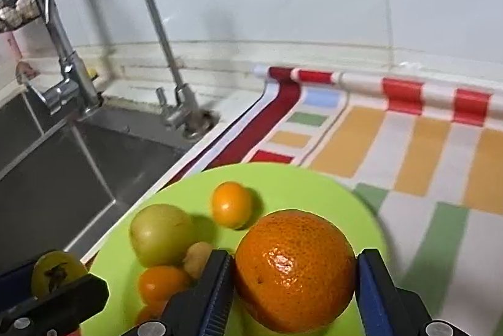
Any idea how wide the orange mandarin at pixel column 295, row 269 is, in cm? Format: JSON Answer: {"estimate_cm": 3.7}
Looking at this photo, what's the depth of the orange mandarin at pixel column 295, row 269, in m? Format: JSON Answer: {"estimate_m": 0.108}
